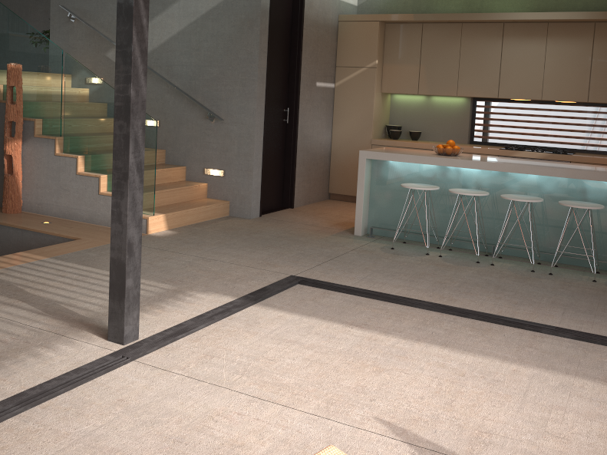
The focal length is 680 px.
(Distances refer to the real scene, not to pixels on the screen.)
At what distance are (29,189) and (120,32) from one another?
14.4ft

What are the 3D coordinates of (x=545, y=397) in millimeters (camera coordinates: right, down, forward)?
(1222, 851, 3560)

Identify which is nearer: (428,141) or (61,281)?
(61,281)

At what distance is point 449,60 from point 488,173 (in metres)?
2.65

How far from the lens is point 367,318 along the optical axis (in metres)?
4.61

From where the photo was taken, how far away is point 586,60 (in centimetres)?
796

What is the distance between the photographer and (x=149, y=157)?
6.66 metres

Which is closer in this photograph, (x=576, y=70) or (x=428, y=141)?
(x=576, y=70)

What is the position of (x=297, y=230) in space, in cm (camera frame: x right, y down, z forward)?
(-7, 3, 728)

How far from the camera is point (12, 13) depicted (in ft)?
23.9

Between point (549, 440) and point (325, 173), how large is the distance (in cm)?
655

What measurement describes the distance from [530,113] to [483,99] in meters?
0.64

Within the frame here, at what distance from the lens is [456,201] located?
6373 millimetres

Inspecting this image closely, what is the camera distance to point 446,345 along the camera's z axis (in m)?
4.20

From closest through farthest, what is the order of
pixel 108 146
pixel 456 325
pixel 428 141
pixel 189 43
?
pixel 456 325 → pixel 108 146 → pixel 189 43 → pixel 428 141

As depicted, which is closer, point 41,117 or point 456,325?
point 456,325

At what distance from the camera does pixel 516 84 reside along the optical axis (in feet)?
27.5

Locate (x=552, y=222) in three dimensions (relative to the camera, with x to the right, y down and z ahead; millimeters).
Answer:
(2330, -56, 6431)

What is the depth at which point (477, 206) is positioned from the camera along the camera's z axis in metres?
6.73

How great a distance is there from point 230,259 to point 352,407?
2.77 m

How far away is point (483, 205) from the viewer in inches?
264

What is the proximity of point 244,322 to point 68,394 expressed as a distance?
1356mm

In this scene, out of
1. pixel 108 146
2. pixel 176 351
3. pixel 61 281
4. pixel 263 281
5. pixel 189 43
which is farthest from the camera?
pixel 189 43
